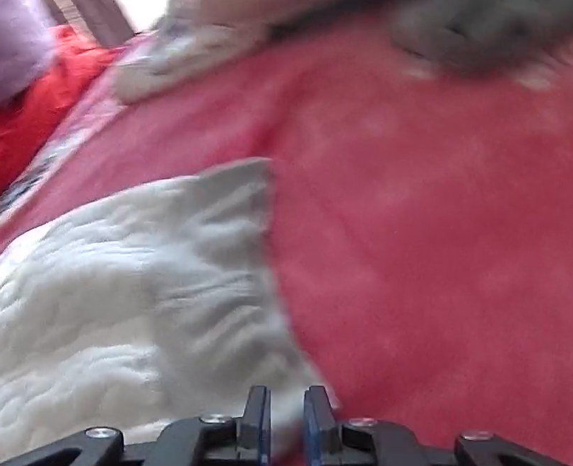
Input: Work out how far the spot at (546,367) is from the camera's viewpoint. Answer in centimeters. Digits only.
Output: 15.1
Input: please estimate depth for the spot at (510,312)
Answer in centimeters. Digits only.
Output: 17.3
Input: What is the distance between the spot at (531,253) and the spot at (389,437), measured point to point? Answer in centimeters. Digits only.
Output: 12.6
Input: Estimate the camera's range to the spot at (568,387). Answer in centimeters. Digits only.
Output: 14.2
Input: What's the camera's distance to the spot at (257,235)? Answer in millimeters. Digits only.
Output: 267
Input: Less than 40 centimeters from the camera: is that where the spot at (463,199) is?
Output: Yes
